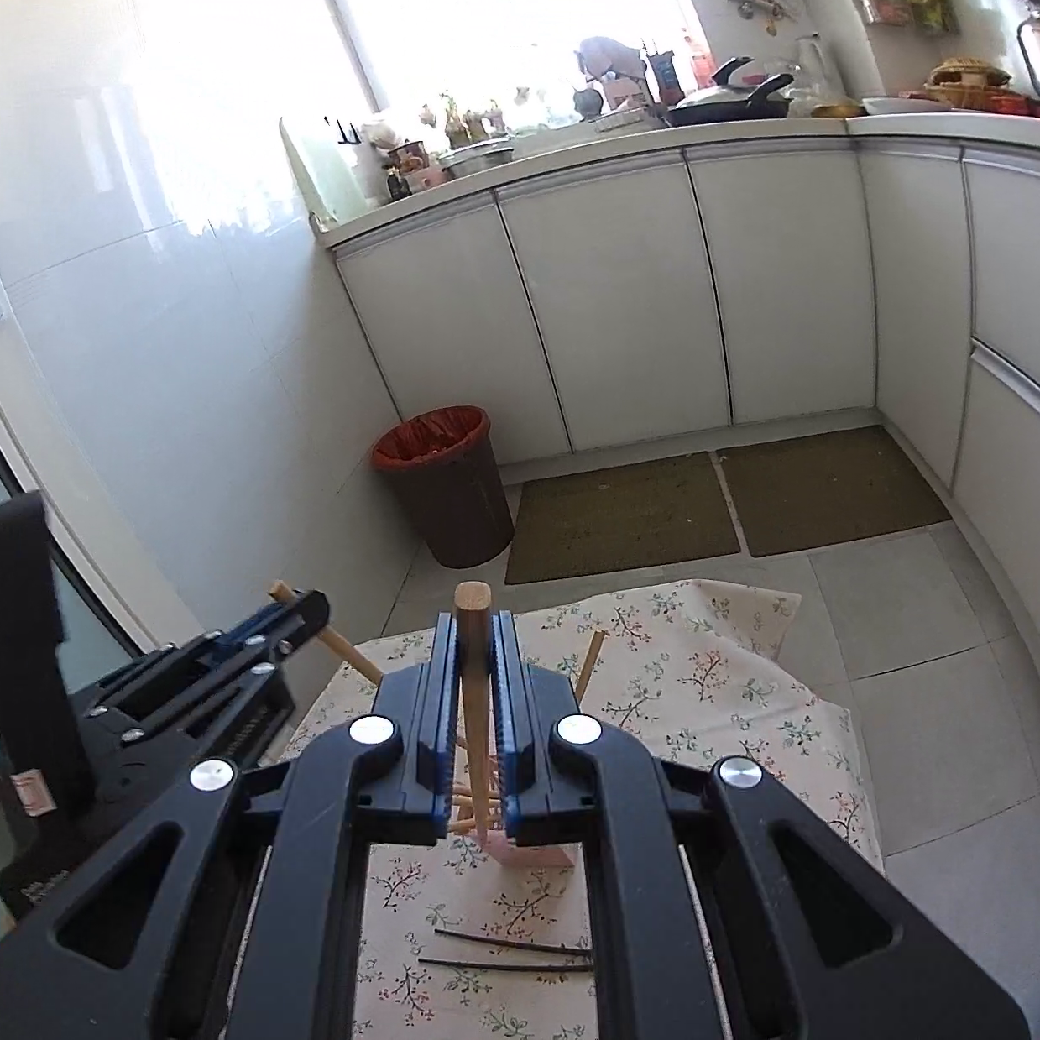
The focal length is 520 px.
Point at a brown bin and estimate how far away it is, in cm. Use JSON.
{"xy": [435, 458], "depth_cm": 100.0}
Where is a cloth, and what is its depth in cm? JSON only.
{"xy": [687, 674], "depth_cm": 47.8}
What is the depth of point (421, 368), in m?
1.203
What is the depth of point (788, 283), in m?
0.887
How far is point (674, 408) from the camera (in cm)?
113.4
